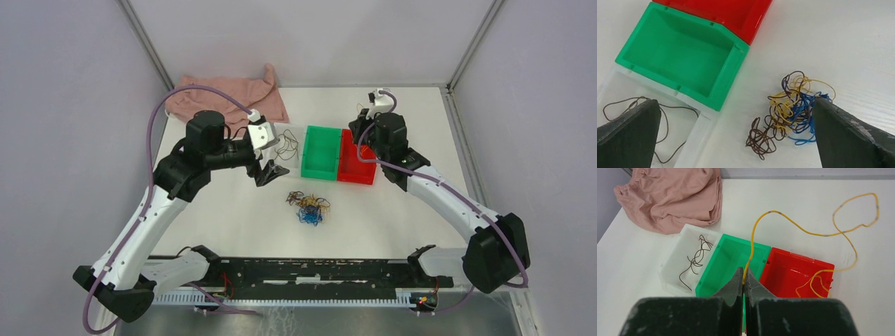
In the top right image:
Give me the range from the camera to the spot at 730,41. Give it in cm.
~47.0 cm
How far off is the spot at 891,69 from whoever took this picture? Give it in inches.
~18.2 in
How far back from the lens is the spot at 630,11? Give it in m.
~0.581 m
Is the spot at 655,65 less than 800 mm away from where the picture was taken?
Yep
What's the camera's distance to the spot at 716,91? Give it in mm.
~453 mm
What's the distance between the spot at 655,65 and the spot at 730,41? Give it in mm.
~158 mm
